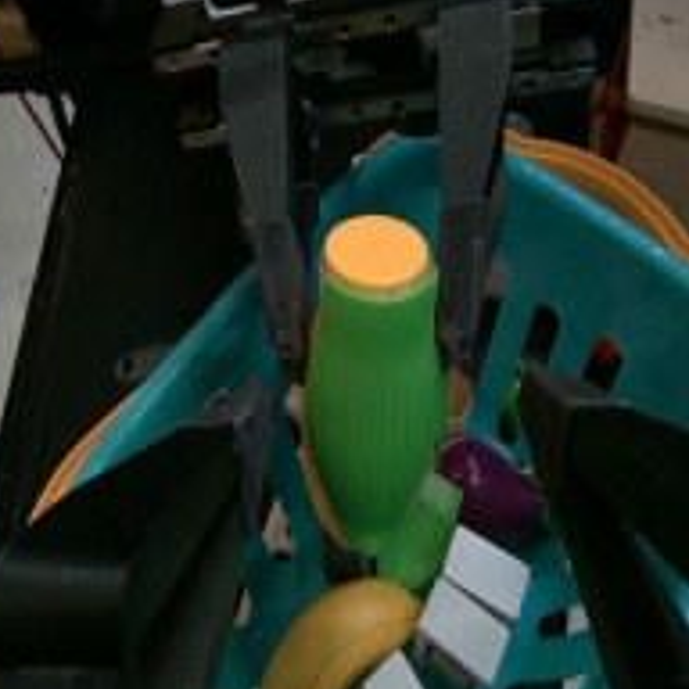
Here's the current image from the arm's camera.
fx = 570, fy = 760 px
<question>Tell which is farther away: the spot at pixel (468, 514) or the spot at pixel (41, 324). Answer in JSON.</question>
<answer>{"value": "spot at pixel (41, 324)"}</answer>
<question>Tell which is farther away: the spot at pixel (565, 195) or the spot at pixel (102, 507). Answer in JSON.</question>
<answer>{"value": "spot at pixel (565, 195)"}</answer>
<question>Tell which is farther away: the spot at pixel (669, 148) or the spot at pixel (364, 665). Answer in JSON.</question>
<answer>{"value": "spot at pixel (669, 148)"}</answer>
<question>Depth to the spot at pixel (249, 360), please. Report lengths in inches. Answer in JSON.</question>
<answer>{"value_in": 9}</answer>
<question>Estimate, in the real 3D scene, the distance from the spot at pixel (364, 665) to the spot at pixel (565, 195). Report lengths in inches. Answer in JSON.</question>
<answer>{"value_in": 7}</answer>
